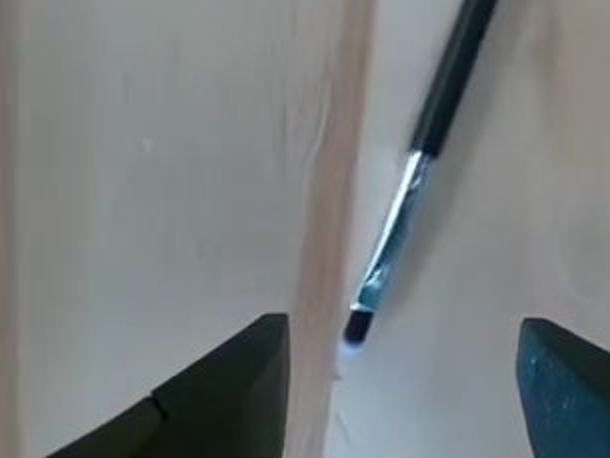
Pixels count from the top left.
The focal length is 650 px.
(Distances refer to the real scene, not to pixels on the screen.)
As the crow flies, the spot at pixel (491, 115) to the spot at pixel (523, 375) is 2 inches.
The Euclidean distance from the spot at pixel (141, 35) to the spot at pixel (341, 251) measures 2 inches.
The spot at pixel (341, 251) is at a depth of 5 inches.
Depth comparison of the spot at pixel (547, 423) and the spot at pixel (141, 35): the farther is the spot at pixel (141, 35).
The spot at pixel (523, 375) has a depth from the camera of 4 inches.
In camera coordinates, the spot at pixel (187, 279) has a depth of 5 inches.
